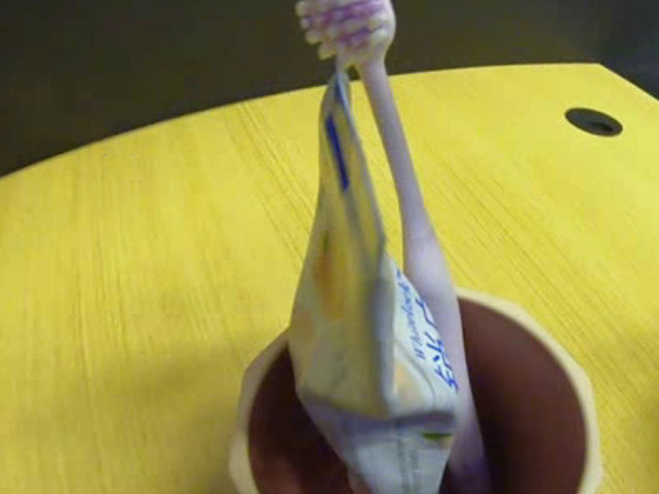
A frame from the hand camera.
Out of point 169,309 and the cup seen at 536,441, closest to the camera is the cup seen at 536,441.
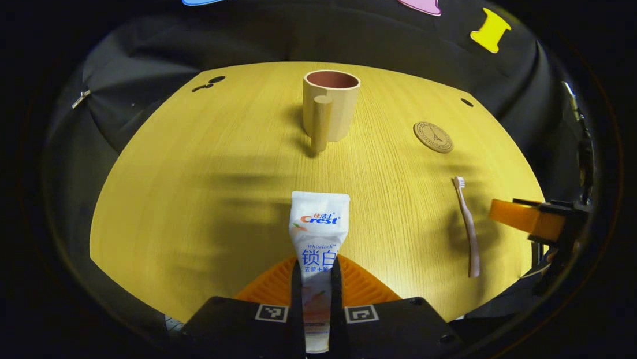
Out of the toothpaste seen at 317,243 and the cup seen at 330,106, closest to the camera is the toothpaste.
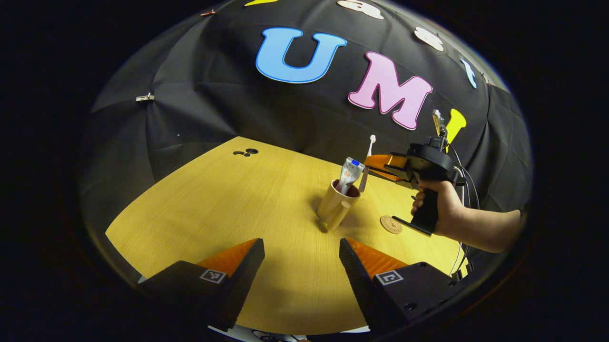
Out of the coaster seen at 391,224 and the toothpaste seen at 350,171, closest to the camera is the toothpaste.
